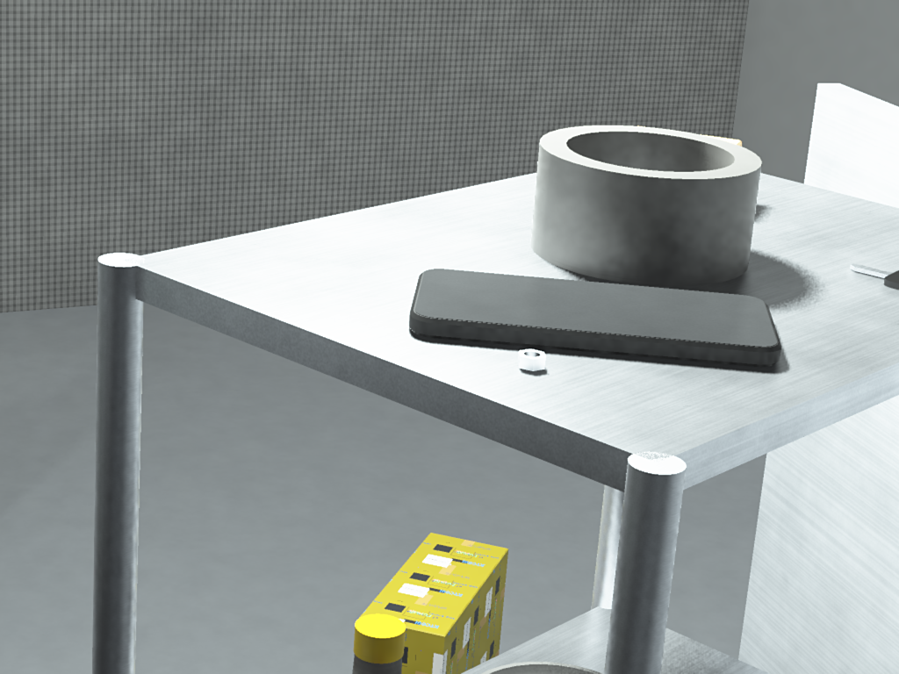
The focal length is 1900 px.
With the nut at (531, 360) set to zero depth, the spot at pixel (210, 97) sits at 4.0 m.
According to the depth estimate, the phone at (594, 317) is 0.7 m from the camera.
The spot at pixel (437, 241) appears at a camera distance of 0.9 m.
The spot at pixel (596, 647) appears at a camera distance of 1.1 m.
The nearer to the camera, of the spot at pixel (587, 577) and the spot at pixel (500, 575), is the spot at pixel (500, 575).
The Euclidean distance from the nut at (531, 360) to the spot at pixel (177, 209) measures 4.1 m.
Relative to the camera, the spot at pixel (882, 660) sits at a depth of 1.5 m.
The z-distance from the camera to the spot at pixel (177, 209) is 4.7 m.
